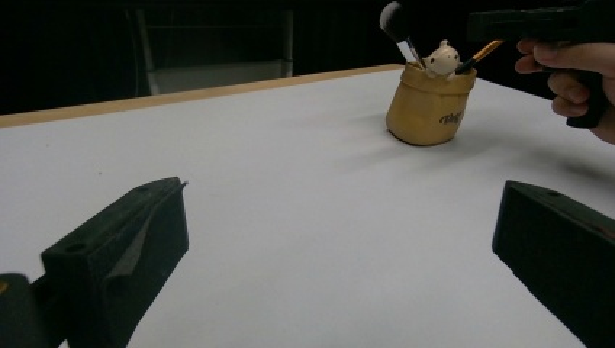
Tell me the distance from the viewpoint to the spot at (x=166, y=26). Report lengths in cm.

About 152.5 cm

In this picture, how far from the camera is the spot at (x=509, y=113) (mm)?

About 450 mm

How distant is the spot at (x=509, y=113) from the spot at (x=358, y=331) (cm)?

About 42.4 cm

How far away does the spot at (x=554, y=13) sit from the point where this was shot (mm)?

About 251 mm

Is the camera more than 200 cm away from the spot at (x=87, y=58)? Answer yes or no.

No

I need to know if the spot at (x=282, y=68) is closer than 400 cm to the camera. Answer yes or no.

Yes

